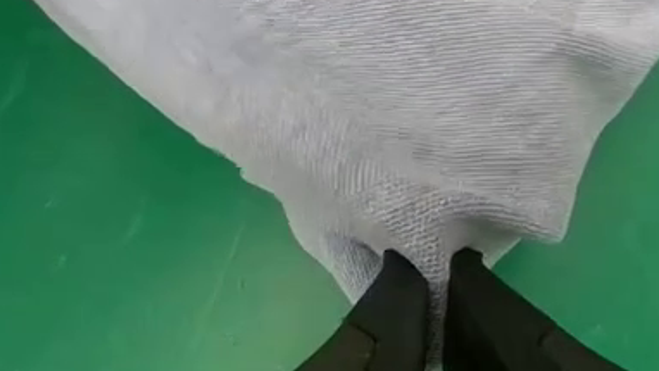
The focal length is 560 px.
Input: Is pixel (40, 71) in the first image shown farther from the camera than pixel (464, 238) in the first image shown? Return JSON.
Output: {"estimate": true}
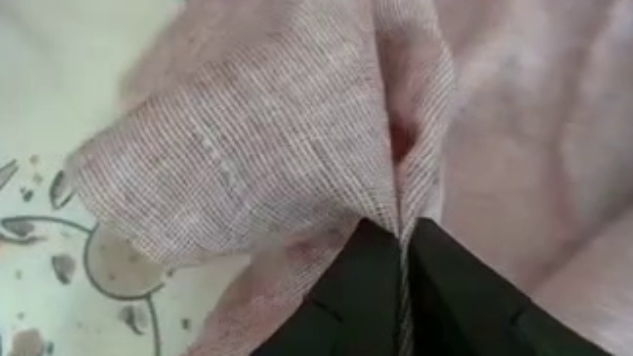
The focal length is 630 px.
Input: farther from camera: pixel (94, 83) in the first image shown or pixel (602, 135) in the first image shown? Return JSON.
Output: {"estimate": "pixel (94, 83) in the first image shown"}
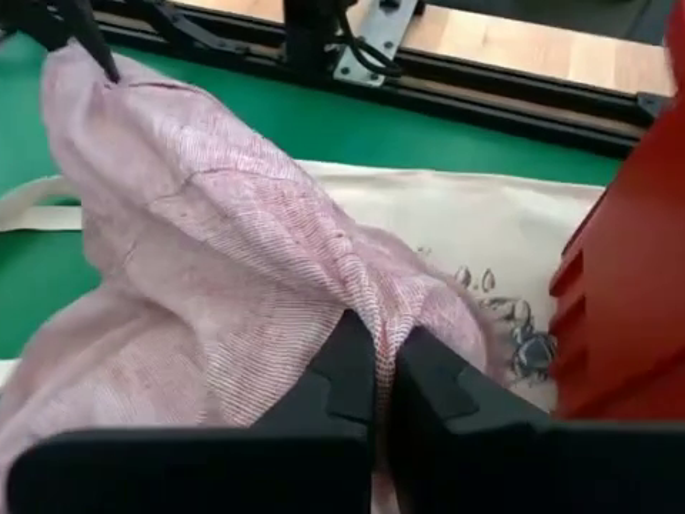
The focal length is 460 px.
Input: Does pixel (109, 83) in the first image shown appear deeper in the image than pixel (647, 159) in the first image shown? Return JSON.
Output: {"estimate": true}
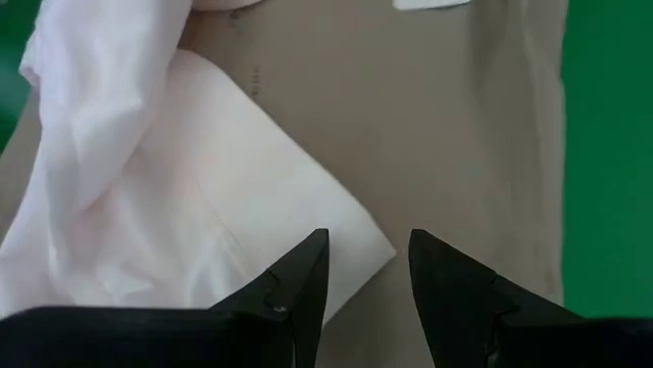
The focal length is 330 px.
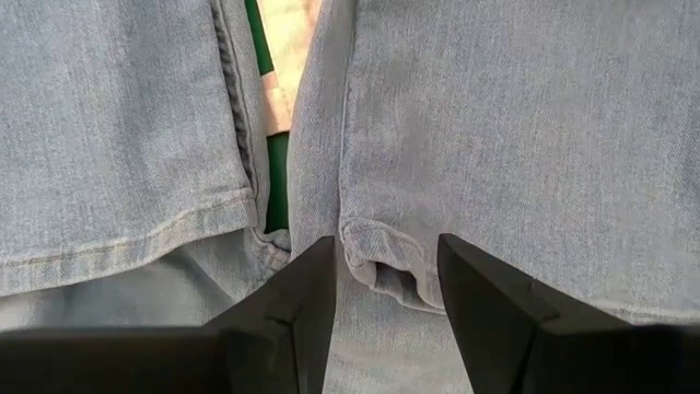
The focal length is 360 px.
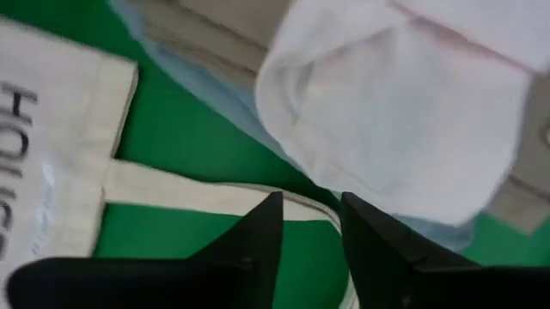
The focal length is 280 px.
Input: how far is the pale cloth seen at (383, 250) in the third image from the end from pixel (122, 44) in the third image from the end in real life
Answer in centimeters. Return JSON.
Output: {"estimate_cm": 13}
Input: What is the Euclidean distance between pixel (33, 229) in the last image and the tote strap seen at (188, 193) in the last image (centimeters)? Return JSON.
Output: {"estimate_cm": 13}
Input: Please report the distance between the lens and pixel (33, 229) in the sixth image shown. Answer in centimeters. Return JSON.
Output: {"estimate_cm": 22}
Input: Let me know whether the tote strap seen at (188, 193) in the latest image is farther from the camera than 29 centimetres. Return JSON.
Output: {"estimate": false}
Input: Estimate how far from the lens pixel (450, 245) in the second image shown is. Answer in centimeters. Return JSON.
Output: {"estimate_cm": 9}
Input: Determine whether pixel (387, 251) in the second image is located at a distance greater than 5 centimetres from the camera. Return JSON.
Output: {"estimate": true}
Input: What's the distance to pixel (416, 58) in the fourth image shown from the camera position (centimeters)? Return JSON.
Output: {"estimate_cm": 15}
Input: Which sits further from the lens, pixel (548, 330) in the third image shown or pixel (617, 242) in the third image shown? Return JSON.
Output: {"estimate": "pixel (548, 330) in the third image shown"}
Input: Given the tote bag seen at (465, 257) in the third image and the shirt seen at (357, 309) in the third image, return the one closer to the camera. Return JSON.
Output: {"estimate": "shirt"}
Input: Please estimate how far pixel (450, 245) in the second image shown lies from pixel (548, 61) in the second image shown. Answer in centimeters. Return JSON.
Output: {"estimate_cm": 16}
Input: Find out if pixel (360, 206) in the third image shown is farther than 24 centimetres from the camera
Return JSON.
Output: {"estimate": true}
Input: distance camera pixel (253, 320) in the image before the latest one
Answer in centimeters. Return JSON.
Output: {"estimate_cm": 6}
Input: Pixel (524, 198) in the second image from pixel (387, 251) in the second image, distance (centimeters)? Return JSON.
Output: {"estimate_cm": 15}
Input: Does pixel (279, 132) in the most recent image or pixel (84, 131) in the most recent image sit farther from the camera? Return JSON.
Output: {"estimate": "pixel (84, 131) in the most recent image"}
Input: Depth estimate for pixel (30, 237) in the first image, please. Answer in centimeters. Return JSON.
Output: {"estimate_cm": 19}
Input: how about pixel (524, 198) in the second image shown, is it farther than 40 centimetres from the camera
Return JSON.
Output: {"estimate": false}
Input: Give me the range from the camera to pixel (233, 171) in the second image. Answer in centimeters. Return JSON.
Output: {"estimate_cm": 12}
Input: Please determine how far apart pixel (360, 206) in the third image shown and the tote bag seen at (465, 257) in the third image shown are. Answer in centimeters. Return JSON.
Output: {"estimate_cm": 10}
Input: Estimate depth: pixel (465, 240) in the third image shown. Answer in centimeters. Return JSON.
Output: {"estimate_cm": 39}
